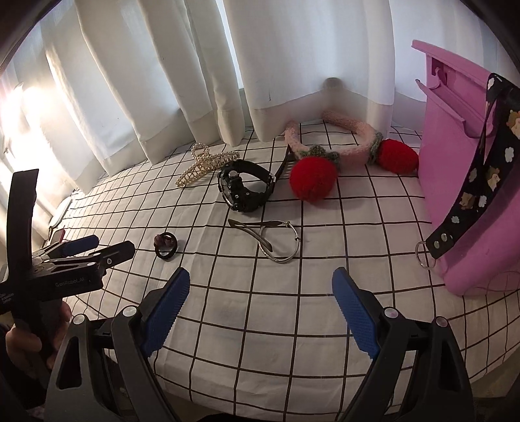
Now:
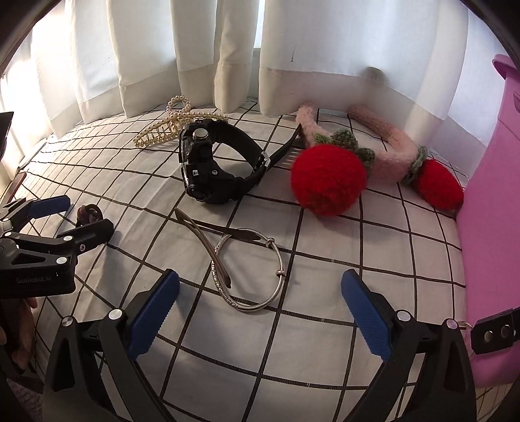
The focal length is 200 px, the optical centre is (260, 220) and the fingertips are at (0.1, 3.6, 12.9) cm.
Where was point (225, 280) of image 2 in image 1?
[268, 249]
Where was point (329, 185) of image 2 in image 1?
[312, 184]
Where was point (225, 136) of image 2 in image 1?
[242, 167]
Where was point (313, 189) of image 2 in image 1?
[303, 189]
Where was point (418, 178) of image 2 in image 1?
[378, 156]
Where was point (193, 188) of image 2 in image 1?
[236, 205]
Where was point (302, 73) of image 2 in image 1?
[280, 105]
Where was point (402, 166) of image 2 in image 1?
[362, 153]
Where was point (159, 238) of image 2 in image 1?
[223, 239]
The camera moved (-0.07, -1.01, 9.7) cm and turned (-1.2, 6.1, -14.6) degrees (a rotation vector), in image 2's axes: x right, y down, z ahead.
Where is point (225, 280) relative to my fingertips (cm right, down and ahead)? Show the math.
Match in image 1: (268, 249)
Lens distortion: small
With the camera's turn undone = (268, 249) rotated by (1.2, -6.1, 14.6) degrees = (240, 243)
Parallax in y = 243 - 280 = -37 px
Pixels from centre = 243 - 220 = 23 px
Depth = (focal length · move down - pixels from centre · move ahead) / parallax = (200 · (-1.01) - 23 · 9.7) / (-37) = (-202 - 223.1) / (-37) = -425.1 / (-37) = 11.5 cm
Right of the camera ≈ -2.1 cm
Down from the camera ≈ 3.6 cm
Offset = (right, down, depth) - fingertips = (-2.1, 3.6, 11.5) - (0.1, 3.6, 12.9) = (-2.2, 0.0, -1.4) cm
Would the fingertips close on that exact spot? maybe
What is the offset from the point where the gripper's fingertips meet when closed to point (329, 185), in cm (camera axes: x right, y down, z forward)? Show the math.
Match in image 1: (312, 184)
Lens distortion: small
With the camera's turn undone = (312, 184) rotated by (1.2, -6.1, 14.6) degrees = (298, 192)
Parallax in x = 298 - 329 = -31 px
Pixels from centre = 298 - 260 = 38 px
Depth = (focal length · move right - pixels from centre · move ahead) / parallax = (200 · (-0.07) - 38 · 9.7) / (-31) = (-14 - 368.6) / (-31) = -382.6 / (-31) = 12.3 cm
Right of the camera ≈ 4.5 cm
Down from the camera ≈ -2.3 cm
Offset = (right, down, depth) - fingertips = (4.5, -2.3, 12.3) - (0.1, 3.6, 12.9) = (4.4, -5.9, -0.6) cm
Would the fingertips close on that exact spot? no
